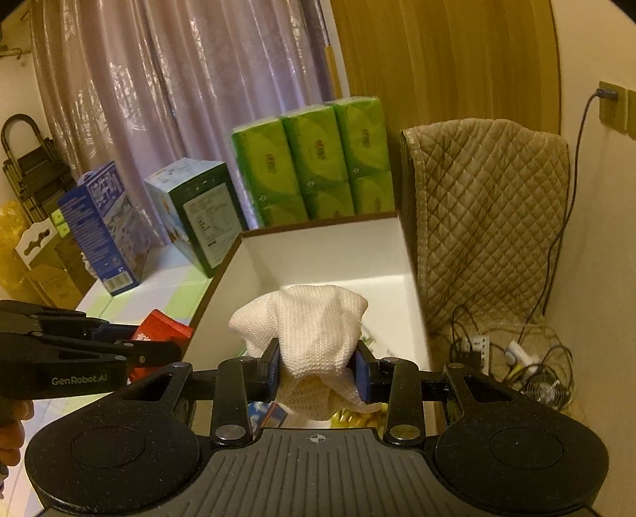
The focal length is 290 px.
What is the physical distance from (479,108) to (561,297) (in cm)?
52.6

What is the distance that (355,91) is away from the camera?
497mm

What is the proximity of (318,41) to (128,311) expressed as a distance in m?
1.267

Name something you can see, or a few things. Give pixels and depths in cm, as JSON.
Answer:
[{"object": "crumpled white cloth", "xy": [308, 330], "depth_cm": 13.1}]

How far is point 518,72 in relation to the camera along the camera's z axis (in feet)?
1.352

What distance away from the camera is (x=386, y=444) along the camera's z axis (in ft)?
0.182

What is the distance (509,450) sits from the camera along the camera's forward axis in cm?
4.5

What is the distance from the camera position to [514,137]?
474 millimetres

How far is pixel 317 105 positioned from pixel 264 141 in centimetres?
12.4

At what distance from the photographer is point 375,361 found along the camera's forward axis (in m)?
0.105

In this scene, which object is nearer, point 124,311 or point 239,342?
point 239,342

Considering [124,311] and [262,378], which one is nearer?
[262,378]

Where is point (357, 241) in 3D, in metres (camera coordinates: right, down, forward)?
(0.060, -0.051, 0.445)

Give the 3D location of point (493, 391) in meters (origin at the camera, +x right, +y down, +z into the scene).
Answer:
(0.051, 0.033, 0.071)

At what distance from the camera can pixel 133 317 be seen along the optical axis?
543 millimetres

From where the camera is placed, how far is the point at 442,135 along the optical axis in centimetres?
49.1

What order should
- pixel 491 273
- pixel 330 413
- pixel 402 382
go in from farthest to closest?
pixel 491 273 → pixel 330 413 → pixel 402 382

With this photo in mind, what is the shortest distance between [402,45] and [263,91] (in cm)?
99.4
